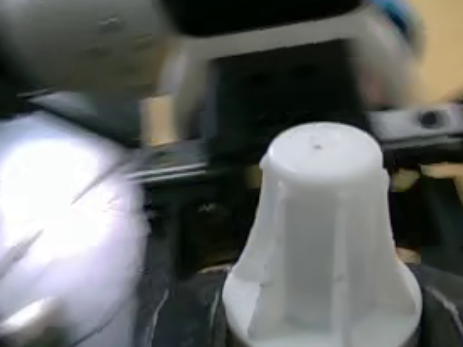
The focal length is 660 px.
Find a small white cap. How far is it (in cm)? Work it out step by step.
Pixel: (320, 298)
Endpoints: (223, 293), (420, 293)
Span in the image = 420 − 223 = 197 px
True span ≈ 2.5 cm
Distance = focal length × true span / span in the image = 660 × 2.5 / 197 = 8.4 cm
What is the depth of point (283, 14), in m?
0.131
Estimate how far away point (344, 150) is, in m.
0.079
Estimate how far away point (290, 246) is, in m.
0.079
